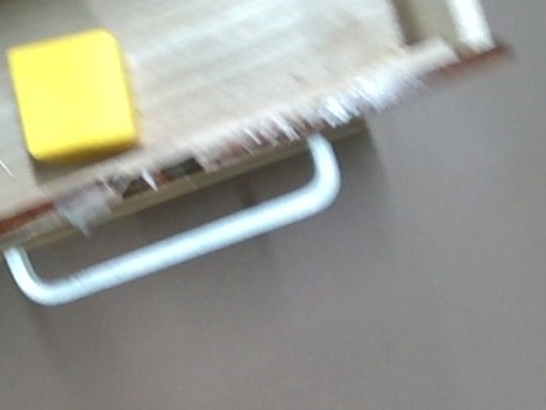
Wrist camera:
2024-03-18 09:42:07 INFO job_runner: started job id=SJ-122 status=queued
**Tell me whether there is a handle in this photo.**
Yes, there is.

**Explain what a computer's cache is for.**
A cache keeps frequently used data close at hand so the computer can get to it faster.

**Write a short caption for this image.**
Yellow block in a worn wooden drawer

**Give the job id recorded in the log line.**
SJ-122

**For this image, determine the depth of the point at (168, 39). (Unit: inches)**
The depth is 14.2 inches.

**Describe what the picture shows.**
A blurry view from above shows a yellow block inside an open wooden drawer with a worn front edge and a white handle, against a plain greyish-brown surface.

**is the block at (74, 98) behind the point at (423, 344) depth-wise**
no

